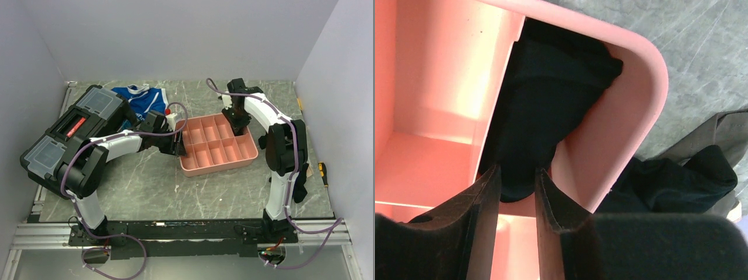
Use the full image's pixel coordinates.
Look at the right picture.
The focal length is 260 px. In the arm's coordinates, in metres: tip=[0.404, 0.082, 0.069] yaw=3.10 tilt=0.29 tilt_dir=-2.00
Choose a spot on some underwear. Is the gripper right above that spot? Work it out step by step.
Underwear: at (549, 112)
Going straight down, the gripper lands at: (516, 167)
Gap right in the picture ≈ 0.017 m
Gap up in the picture ≈ 0.037 m
Picture right, in the arm's axes = (cos(yaw), sin(yaw)) = (cos(3.10), sin(3.10)) = (-0.999, 0.042)
Picture up, in the arm's axes = (-sin(yaw), cos(yaw)) = (-0.042, -0.999)
Move = gap right × picture right + gap up × picture up = 0.017 × (-0.999, 0.042) + 0.037 × (-0.042, -0.999) = (-0.019, -0.036) m
Goal = tip + move = (0.404, 0.082) + (-0.019, -0.036) = (0.385, 0.046) m
Length of the move = √((-0.019)² + (-0.036)²) = 0.041 m
Lined up (within 0.02 m)? 0.041 ≥ 0.02, so no
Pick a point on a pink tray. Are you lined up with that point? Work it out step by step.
Pink tray: at (632, 112)
Going straight down, the gripper lands at: (516, 167)
Gap right in the picture ≈ 0.052 m
Gap up in the picture ≈ 0.044 m
Picture right, in the arm's axes = (cos(yaw), sin(yaw)) = (cos(3.10), sin(3.10)) = (-0.999, 0.042)
Picture up, in the arm's axes = (-sin(yaw), cos(yaw)) = (-0.042, -0.999)
Move = gap right × picture right + gap up × picture up = 0.052 × (-0.999, 0.042) + 0.044 × (-0.042, -0.999) = (-0.054, -0.042) m
Goal = tip + move = (0.404, 0.082) + (-0.054, -0.042) = (0.350, 0.040) m
Length of the move = √((-0.054)² + (-0.042)²) = 0.068 m
Lined up (within 0.02 m)? 0.068 ≥ 0.02, so no
